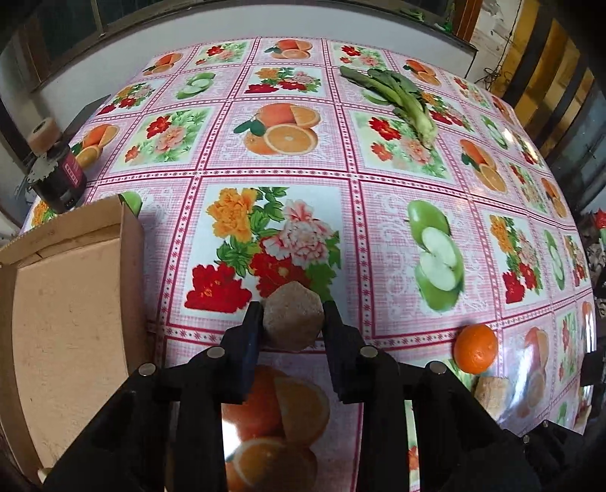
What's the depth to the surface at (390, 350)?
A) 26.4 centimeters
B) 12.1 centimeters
B
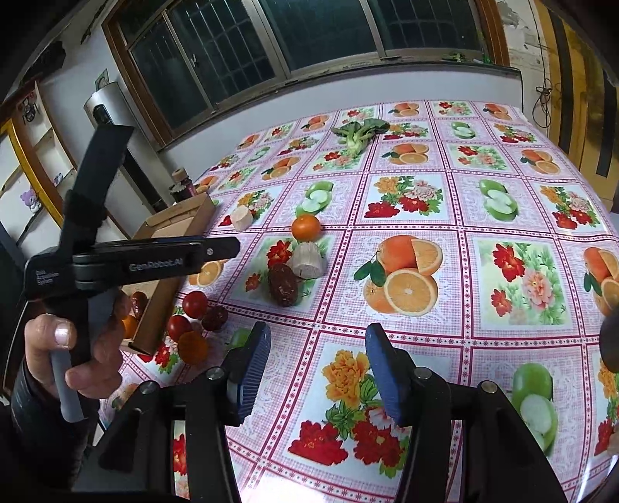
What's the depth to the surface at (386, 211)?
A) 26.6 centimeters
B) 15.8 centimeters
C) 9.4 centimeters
A
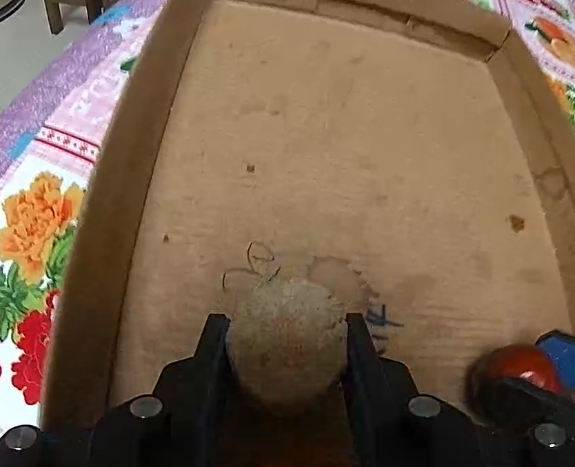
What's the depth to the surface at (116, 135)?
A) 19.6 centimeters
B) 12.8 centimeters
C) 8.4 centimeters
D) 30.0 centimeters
B
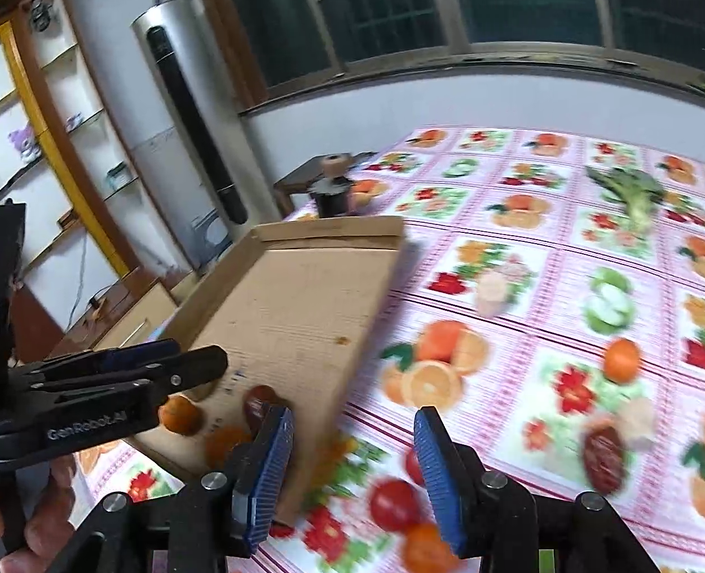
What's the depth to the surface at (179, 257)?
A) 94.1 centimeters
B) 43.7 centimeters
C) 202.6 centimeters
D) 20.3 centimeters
C
